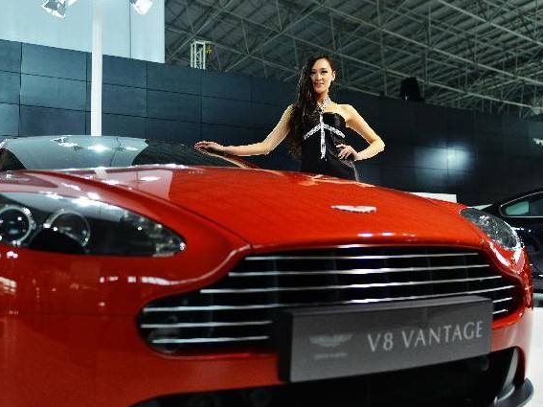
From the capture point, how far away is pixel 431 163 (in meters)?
9.77

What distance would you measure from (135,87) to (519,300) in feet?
21.6

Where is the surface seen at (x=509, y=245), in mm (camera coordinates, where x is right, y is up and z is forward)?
(602, -107, 1381)

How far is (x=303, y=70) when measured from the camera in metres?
2.51

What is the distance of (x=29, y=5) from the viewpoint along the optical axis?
6.65m

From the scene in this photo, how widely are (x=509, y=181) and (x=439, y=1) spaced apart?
4.26m

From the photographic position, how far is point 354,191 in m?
1.45

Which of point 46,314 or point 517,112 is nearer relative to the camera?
point 46,314

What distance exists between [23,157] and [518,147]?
11.0m

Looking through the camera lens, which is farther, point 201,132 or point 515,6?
point 515,6

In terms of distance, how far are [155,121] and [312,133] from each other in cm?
523

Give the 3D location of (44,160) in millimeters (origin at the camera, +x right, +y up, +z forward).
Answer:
(-713, 135, 1740)

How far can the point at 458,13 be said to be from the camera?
14348 mm

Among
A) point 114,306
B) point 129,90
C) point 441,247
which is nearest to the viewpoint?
point 114,306

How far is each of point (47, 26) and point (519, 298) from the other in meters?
6.76

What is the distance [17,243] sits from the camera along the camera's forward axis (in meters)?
0.92

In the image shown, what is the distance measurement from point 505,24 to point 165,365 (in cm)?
1634

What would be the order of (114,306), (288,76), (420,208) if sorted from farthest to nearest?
(288,76) > (420,208) > (114,306)

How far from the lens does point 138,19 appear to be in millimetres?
7142

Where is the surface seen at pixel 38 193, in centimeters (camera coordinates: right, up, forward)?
(-44, 2, 104)

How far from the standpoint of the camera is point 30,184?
112 centimetres

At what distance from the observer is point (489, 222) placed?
145 centimetres

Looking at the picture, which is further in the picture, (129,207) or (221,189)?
(221,189)
